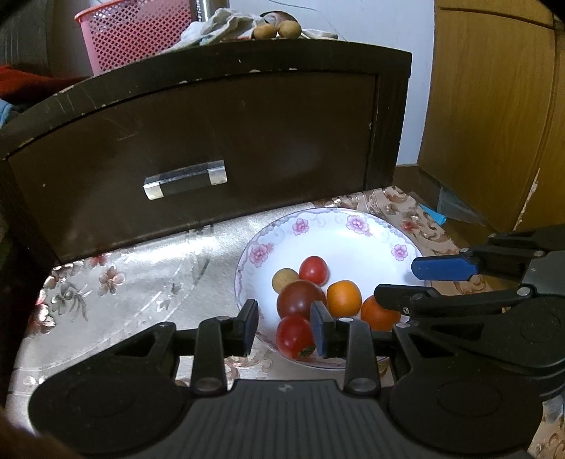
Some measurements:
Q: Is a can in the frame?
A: No
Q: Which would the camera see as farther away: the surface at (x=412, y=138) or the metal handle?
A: The surface at (x=412, y=138)
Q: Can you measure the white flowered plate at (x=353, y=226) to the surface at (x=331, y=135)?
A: ~10.7 centimetres
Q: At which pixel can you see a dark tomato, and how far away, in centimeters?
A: (x=300, y=300), 20.1 centimetres
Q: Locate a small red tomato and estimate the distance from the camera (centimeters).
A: (x=314, y=270), 23.9 centimetres
